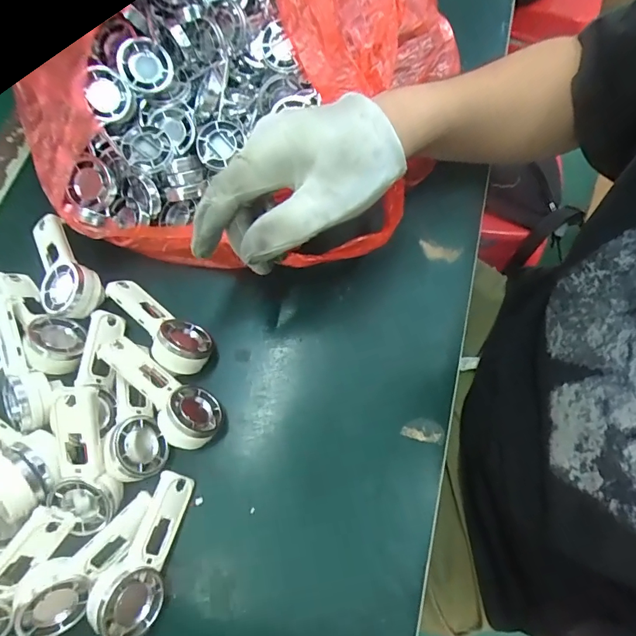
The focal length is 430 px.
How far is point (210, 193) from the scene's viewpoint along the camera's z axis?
9.45 inches

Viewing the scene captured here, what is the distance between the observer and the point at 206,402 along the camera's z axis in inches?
11.68

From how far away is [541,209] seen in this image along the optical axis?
71.1 cm

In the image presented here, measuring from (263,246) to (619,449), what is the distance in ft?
0.902

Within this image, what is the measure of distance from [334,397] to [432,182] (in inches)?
8.19

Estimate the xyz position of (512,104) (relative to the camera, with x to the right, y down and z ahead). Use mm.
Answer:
(146, -160, 325)

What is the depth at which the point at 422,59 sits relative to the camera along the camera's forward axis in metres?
0.364

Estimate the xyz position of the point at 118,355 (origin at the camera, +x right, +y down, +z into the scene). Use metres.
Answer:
(-0.131, 0.024, 0.285)

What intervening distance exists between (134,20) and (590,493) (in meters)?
0.485

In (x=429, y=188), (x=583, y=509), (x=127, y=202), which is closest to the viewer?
(x=583, y=509)

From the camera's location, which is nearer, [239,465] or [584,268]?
[239,465]

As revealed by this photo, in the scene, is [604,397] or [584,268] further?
[584,268]

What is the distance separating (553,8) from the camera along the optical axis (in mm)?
920

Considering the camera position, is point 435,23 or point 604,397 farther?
point 435,23

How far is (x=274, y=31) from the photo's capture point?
34.7 cm

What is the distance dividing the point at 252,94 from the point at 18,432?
30.7 centimetres

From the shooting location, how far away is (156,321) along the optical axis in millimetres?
306

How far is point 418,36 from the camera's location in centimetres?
36.2

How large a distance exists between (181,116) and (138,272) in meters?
0.131

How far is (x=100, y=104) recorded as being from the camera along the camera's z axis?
1.099 ft

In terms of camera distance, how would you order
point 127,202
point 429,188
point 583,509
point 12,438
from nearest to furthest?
point 12,438 → point 583,509 → point 127,202 → point 429,188

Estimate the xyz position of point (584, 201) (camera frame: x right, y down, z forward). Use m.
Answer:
(0.587, -0.257, 0.953)

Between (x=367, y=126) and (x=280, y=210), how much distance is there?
0.228ft
